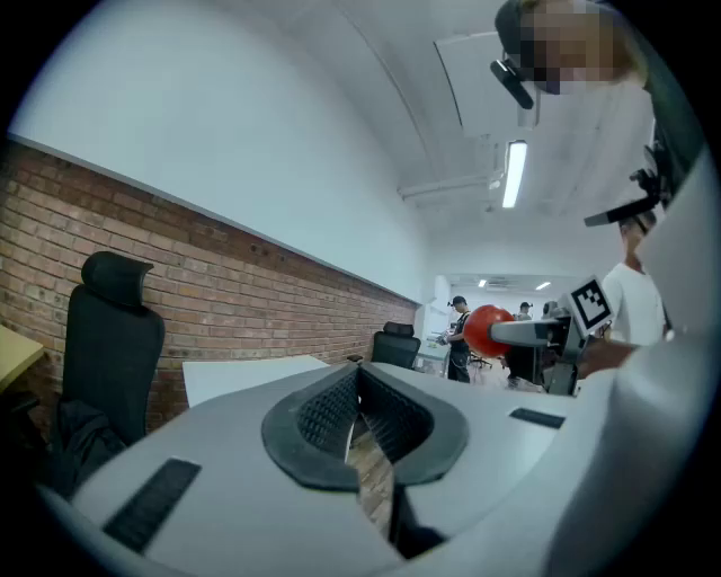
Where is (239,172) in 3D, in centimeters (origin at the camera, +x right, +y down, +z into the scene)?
(-53.7, -51.0, 58.7)

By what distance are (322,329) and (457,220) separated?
327.9 cm

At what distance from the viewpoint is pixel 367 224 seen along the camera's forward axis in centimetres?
146.1

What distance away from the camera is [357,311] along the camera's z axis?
5.343 ft

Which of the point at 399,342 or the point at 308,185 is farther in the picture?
the point at 399,342

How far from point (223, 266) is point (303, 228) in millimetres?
471

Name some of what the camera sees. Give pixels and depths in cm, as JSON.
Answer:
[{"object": "apple", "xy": [487, 330], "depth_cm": 19.9}]

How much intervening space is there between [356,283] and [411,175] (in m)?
1.873

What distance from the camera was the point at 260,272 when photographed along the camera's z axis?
0.861 metres

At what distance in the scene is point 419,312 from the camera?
3292 mm

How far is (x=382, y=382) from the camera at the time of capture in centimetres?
8.6

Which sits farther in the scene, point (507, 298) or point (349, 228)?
point (507, 298)

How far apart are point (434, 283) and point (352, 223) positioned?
8.612 ft

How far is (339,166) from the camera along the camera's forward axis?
3.665ft

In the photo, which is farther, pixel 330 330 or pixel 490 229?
pixel 490 229

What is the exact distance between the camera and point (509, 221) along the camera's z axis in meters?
2.560

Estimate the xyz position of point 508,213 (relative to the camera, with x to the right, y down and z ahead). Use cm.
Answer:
(292.4, -141.8, 253.1)

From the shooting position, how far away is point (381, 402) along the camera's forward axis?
0.085 metres
